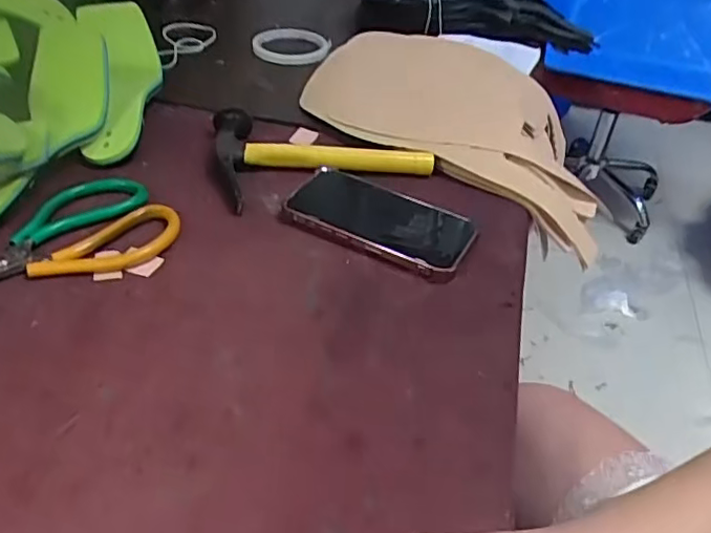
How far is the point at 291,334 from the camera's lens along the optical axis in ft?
1.353

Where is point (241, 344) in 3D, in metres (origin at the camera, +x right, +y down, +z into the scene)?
(-0.074, 0.051, 0.403)

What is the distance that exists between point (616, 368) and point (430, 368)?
3.436ft

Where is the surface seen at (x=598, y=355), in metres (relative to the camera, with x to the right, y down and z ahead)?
(0.522, 0.190, 1.327)

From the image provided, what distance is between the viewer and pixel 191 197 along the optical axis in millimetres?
503

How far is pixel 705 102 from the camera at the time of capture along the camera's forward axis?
1405 millimetres

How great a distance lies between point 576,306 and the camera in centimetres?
144.3

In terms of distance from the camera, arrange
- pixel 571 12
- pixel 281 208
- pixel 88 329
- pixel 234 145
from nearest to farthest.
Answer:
pixel 88 329, pixel 281 208, pixel 234 145, pixel 571 12

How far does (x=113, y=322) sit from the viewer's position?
0.409 meters

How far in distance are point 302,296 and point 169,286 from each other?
3.71 inches

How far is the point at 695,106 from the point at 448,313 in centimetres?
128.6

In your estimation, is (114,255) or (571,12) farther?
(571,12)

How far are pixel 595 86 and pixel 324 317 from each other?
3.971ft

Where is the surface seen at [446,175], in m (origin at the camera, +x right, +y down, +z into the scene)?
(0.084, -0.084, 0.570)

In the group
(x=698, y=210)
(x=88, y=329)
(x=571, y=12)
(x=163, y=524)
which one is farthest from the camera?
(x=698, y=210)

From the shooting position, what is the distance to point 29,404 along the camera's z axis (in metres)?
0.354

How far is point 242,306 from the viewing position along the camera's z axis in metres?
0.425

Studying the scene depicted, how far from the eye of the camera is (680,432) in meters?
1.168

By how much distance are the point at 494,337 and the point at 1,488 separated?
29.9 centimetres

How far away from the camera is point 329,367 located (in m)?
0.393

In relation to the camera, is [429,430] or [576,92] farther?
[576,92]

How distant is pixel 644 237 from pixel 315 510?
155.6cm
